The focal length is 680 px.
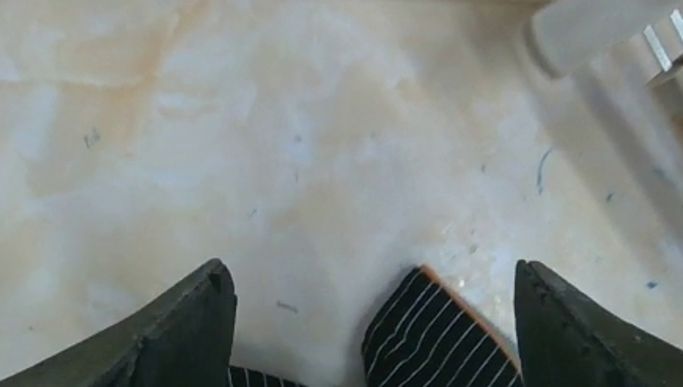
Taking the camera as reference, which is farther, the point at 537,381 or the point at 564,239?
the point at 564,239

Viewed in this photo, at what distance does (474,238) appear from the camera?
0.236m

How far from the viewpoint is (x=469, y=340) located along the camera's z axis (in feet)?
0.702

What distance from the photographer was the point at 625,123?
0.822 ft

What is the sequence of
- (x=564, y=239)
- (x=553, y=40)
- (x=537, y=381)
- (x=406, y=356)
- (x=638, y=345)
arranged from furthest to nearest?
(x=564, y=239) → (x=406, y=356) → (x=553, y=40) → (x=537, y=381) → (x=638, y=345)

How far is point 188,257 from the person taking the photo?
0.221 m

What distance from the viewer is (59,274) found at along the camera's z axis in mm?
215

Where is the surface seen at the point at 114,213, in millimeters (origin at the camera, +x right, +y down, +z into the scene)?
(-72, 6, 220)

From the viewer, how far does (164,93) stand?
0.228 meters

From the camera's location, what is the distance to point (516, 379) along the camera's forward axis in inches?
8.31

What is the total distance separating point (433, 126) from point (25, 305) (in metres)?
0.144

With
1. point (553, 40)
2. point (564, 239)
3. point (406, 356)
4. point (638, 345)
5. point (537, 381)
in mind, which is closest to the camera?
point (638, 345)

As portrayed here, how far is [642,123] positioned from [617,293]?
0.065 metres

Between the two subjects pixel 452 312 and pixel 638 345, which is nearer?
pixel 638 345

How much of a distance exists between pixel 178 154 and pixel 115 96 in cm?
2.8

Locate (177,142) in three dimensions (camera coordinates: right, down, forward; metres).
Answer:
(-0.054, -0.017, 0.226)

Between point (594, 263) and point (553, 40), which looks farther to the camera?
point (594, 263)

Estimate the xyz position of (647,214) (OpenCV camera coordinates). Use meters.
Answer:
(0.113, 0.008, 0.246)

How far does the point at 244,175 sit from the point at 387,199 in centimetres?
4.9

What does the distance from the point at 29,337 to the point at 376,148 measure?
12.5 cm

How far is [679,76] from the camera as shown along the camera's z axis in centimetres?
19.4

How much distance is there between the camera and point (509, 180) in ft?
0.789

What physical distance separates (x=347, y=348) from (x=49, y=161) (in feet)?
0.370
